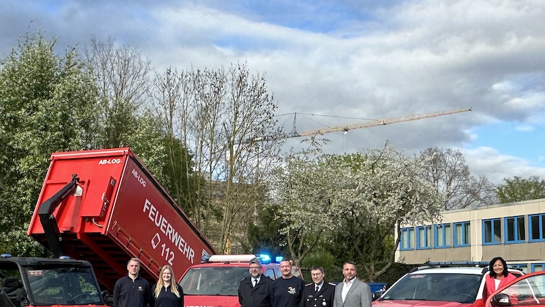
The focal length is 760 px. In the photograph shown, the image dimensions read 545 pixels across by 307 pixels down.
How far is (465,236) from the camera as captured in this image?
5528 centimetres

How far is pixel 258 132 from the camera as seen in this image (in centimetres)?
3032

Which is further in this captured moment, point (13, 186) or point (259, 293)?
point (13, 186)

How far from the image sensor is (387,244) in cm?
5568

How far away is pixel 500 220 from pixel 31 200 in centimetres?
3639

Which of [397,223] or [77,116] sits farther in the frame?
[397,223]

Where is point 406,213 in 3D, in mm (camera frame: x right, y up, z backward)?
(6395, -2894, -37392)

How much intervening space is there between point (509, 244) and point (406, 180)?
691 inches

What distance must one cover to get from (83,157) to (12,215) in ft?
37.3

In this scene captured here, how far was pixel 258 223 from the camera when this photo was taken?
1572 inches

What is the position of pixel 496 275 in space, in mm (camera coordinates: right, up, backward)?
(3135, -1719, -11003)

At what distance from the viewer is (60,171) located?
15.5m

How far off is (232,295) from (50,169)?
541 centimetres

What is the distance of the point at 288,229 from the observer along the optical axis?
37.0 m

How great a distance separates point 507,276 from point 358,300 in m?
2.84

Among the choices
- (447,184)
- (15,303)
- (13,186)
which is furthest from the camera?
(447,184)

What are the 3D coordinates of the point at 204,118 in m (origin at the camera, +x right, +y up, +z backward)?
(-2.74, 1.41, -30.33)

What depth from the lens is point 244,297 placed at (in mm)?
10741

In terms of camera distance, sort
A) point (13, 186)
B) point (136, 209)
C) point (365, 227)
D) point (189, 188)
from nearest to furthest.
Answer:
point (136, 209), point (13, 186), point (189, 188), point (365, 227)

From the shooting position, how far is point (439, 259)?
56.4 metres

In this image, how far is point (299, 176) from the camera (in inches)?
1461

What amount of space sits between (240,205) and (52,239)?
631 inches
